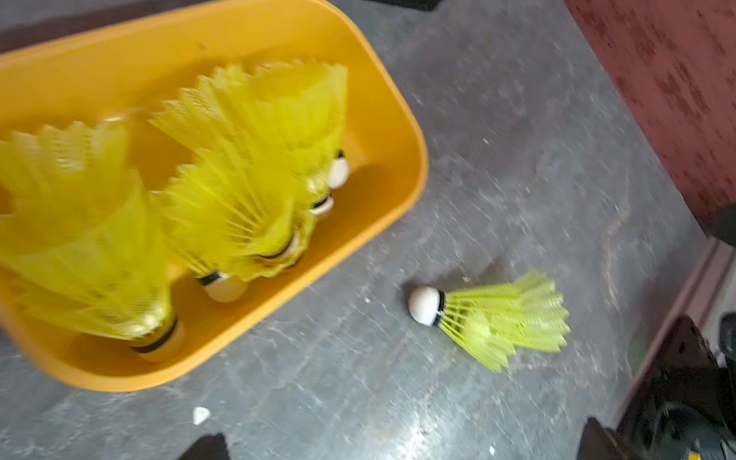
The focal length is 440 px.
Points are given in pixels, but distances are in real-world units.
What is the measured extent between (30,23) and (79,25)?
0.025 meters

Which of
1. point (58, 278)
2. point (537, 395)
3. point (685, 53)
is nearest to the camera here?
point (58, 278)

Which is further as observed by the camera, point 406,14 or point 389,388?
point 406,14

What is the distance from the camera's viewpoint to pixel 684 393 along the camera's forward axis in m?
0.399

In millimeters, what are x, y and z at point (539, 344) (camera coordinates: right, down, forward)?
(140, 87, 356)

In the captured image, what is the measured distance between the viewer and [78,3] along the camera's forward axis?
1.001ft

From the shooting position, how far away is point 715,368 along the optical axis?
377 mm

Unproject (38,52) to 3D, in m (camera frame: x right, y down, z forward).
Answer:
(-0.158, -0.081, 0.225)

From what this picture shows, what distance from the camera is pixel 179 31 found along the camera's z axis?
10.51 inches

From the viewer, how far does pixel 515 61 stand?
0.493 m

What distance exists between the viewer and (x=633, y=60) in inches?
23.62

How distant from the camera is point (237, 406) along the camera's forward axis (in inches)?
11.24

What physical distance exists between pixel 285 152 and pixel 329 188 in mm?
59

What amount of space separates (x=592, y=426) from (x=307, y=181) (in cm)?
20.5

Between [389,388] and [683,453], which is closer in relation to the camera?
[389,388]

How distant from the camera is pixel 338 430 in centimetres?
30.6

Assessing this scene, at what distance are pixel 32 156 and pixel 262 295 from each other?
0.126 m

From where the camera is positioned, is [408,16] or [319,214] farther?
[408,16]

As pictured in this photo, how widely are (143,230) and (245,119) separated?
8.0 centimetres

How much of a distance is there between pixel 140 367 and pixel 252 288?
0.235ft

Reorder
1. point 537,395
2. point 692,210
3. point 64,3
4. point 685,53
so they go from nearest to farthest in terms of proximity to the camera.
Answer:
point 64,3 < point 537,395 < point 685,53 < point 692,210

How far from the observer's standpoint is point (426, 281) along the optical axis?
36.6 centimetres

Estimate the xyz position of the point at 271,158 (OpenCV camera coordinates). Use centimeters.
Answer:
(-5.4, -3.9, 25.6)
